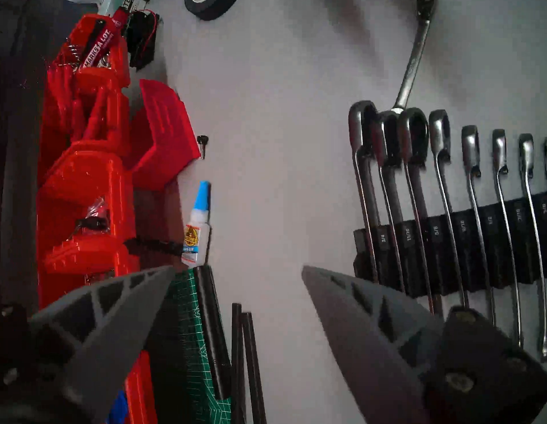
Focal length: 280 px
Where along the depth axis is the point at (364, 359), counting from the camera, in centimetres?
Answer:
7.7
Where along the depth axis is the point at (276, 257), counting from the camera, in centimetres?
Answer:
29.7
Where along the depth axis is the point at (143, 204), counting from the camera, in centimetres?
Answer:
44.5
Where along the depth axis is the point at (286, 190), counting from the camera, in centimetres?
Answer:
29.4
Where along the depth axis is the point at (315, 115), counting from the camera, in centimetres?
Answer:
27.8
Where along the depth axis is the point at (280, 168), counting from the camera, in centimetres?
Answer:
29.9
